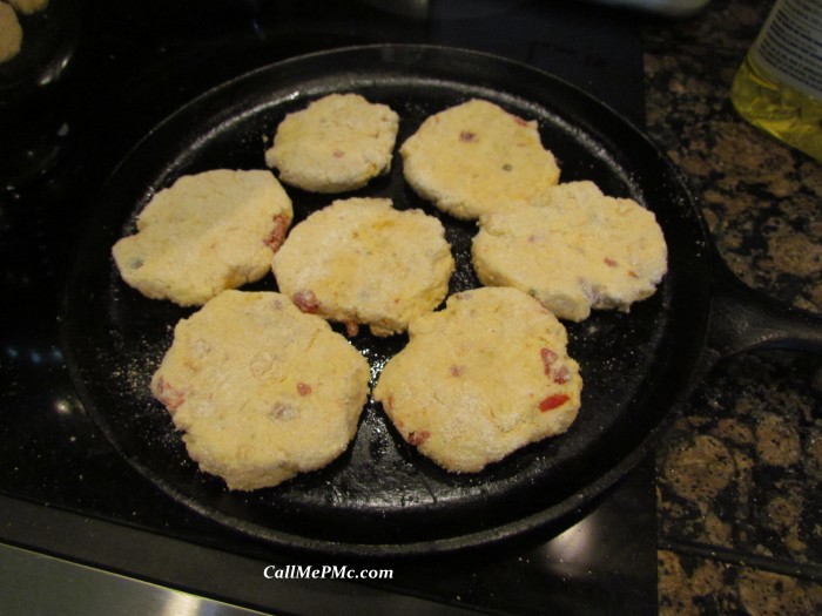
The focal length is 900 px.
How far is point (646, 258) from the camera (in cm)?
37.8
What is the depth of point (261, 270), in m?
0.388
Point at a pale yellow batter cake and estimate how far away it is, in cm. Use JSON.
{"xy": [262, 390], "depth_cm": 34.6}
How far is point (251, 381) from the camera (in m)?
0.348
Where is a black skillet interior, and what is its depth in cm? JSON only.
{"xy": [376, 459], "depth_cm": 35.0}
